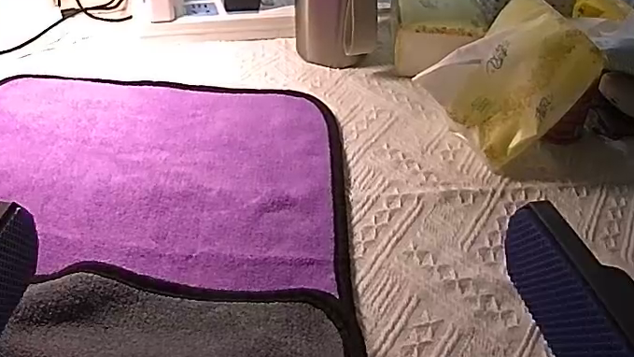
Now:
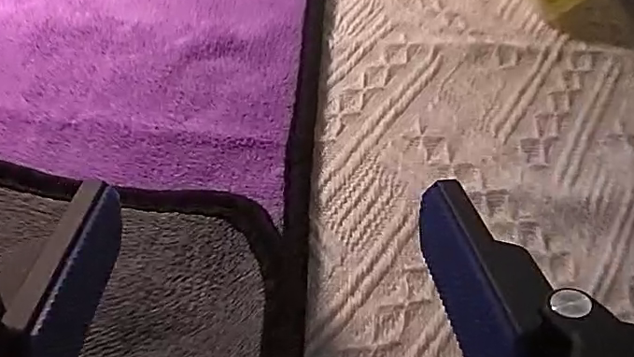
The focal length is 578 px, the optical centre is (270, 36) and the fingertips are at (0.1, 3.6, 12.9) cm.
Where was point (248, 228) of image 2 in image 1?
[323, 306]
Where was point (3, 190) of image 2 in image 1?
[161, 297]
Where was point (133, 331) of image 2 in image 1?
out of view
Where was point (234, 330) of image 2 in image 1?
out of view
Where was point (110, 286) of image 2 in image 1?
[250, 343]
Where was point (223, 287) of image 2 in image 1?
[314, 339]
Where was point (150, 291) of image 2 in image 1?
[273, 344]
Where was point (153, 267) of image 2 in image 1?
[272, 332]
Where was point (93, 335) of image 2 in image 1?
out of view
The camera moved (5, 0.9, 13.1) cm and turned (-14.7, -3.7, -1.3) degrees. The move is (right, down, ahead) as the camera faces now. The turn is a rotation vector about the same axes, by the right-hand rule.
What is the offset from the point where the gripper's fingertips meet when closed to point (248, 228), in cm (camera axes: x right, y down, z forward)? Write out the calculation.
Match in image 1: (323, 306)
Lens distortion: significant, but it mostly cancels in the depth
Without the rotation = (323, 306) rotated by (14.7, 3.7, 1.3) degrees = (351, 144)
Disparity in x = 351 - 248 = 103 px
Pixels from centre = 351 - 270 = 81 px
Depth = (focal length · move right - pixels from centre · move ahead) / disparity = (578 · 5 - 81 · 13.1) / 103 = (2890 - 1061.1) / 103 = 1828.9 / 103 = 17.8 cm
Right of the camera ≈ -0.7 cm
Down from the camera ≈ 6.1 cm
Offset = (right, down, depth) - fingertips = (-0.7, 6.1, 17.8) - (0.1, 3.6, 12.9) = (-0.8, 2.5, 4.9) cm
Between the fingers? no
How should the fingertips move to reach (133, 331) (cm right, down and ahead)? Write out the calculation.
Match in image 1: out of view, so can't triangulate
Depth by eye ≈ 13.8 cm
Right of the camera ≈ -3.7 cm
Down from the camera ≈ 7.9 cm
Offset = (right, down, depth) - fingertips = (-3.7, 7.9, 13.8) - (0.1, 3.6, 12.9) = (-3.8, 4.3, 0.9) cm
Between the fingers? no
